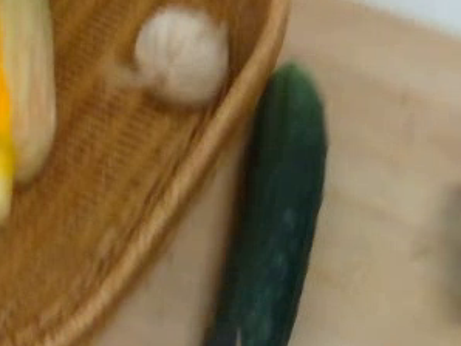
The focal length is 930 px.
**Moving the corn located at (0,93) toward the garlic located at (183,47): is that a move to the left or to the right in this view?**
right

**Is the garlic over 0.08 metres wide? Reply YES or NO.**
NO.

